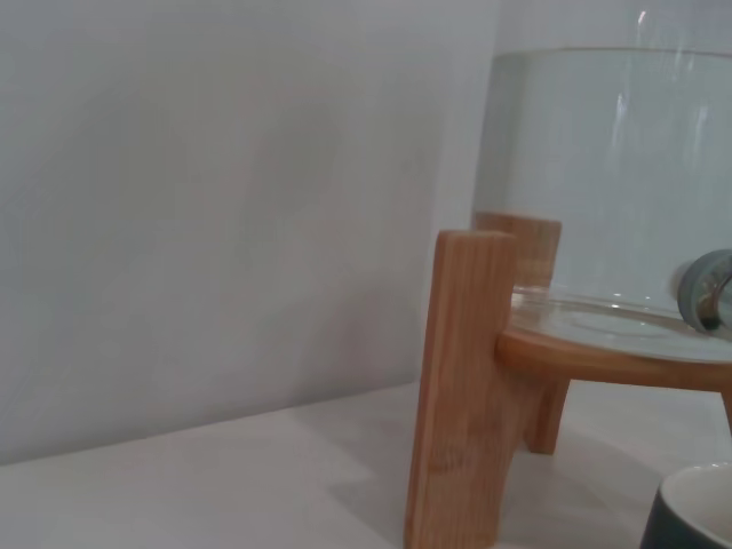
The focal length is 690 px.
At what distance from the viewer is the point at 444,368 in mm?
283

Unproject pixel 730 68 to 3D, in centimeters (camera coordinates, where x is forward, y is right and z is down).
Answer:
(25.9, 13.7, -7.7)

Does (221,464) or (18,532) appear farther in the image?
(221,464)

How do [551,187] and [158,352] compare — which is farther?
[158,352]

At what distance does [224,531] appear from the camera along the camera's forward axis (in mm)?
312

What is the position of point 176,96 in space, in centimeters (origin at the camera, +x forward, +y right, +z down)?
(36.5, -9.4, -9.4)

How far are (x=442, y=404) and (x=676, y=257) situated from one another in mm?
108

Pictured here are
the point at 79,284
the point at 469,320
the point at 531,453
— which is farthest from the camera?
the point at 531,453

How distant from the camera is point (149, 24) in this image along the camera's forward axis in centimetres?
34.6

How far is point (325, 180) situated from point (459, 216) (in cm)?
12.8

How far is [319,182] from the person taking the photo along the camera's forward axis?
0.434m

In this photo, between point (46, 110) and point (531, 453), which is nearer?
point (46, 110)

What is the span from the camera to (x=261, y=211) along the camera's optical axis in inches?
16.29

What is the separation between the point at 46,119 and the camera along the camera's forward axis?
331mm

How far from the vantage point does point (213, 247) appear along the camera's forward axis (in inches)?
15.80

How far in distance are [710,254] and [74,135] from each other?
0.286m

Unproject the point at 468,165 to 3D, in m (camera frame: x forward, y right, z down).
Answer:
(0.511, 0.081, -0.083)

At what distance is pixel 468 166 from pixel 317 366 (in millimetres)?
183

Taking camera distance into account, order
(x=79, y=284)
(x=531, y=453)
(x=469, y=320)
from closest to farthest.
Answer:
(x=469, y=320)
(x=79, y=284)
(x=531, y=453)

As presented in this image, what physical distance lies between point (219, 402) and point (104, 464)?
0.087m

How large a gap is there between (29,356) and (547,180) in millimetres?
266

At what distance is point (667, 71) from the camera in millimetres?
264

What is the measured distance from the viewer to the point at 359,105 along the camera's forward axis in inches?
17.20
